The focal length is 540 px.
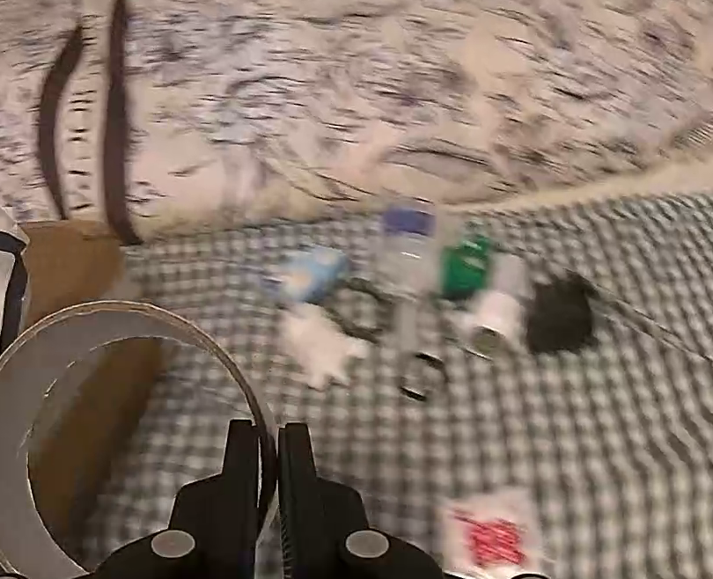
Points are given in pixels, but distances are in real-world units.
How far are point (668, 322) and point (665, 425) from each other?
0.332 ft

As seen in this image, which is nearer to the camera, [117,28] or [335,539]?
[335,539]

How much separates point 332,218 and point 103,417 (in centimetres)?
30.2

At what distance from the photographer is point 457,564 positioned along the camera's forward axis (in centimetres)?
28.6

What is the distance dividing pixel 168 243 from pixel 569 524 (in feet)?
1.54

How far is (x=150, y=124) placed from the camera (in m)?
0.55

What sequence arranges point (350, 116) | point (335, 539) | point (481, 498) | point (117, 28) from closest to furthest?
point (335, 539) < point (481, 498) < point (350, 116) < point (117, 28)

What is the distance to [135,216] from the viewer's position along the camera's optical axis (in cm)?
54.3

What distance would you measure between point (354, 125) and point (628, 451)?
384 millimetres

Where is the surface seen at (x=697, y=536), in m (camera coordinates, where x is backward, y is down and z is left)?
(-0.270, 0.151, -0.225)

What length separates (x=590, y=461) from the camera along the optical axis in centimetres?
33.0

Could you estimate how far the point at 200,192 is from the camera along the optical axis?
532 mm

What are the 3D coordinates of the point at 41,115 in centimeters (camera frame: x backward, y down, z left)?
(-52.9, -20.6, 35.7)

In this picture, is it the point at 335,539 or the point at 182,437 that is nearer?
the point at 335,539

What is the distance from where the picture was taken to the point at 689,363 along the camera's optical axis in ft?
1.19

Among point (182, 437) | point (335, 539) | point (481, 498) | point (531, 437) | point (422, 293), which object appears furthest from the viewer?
point (422, 293)

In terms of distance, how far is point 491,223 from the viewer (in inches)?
20.73

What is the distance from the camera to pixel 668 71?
54.2 centimetres

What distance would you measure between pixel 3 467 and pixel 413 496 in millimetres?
252

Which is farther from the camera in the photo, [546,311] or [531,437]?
[546,311]

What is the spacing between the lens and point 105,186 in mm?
538

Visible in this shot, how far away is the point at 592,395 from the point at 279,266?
0.31m

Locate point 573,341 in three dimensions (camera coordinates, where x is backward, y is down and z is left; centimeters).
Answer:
(-39.3, 3.9, -16.8)
